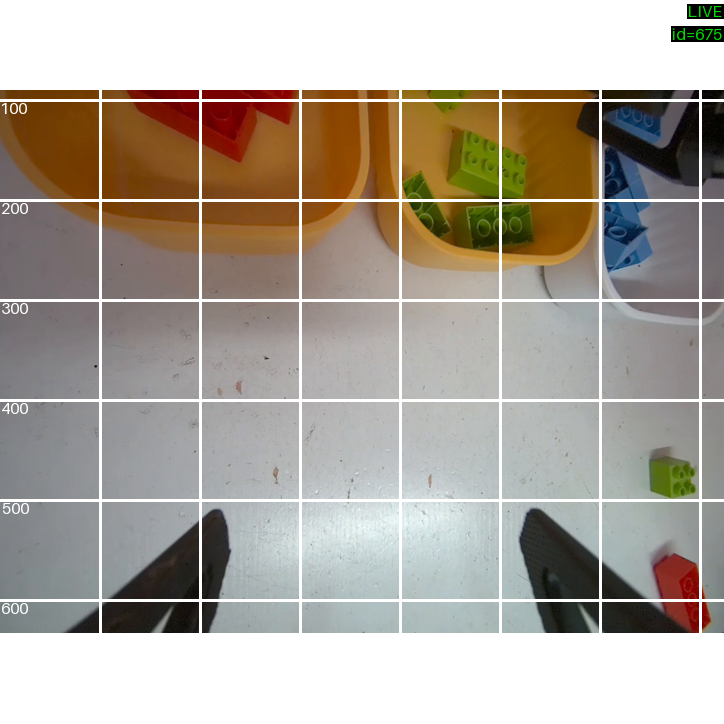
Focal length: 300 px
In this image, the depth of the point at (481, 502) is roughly 0.26 m.
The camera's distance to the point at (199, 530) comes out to 0.09 m.
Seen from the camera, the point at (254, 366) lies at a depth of 0.22 m.
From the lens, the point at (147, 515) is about 0.20 m away.
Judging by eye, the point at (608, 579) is 0.06 m from the camera.
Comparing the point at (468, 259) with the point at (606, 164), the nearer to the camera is the point at (468, 259).
